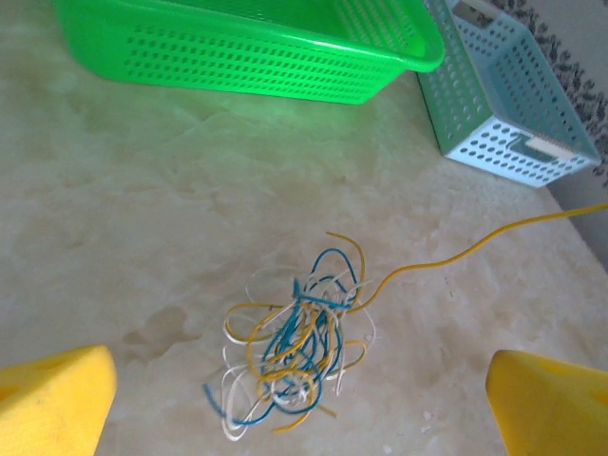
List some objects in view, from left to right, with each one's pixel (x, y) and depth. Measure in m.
- tangled wire bundle: [293, 350], 0.235 m
- green plastic basket: [348, 51], 0.298 m
- light blue plastic basket: [495, 104], 0.612 m

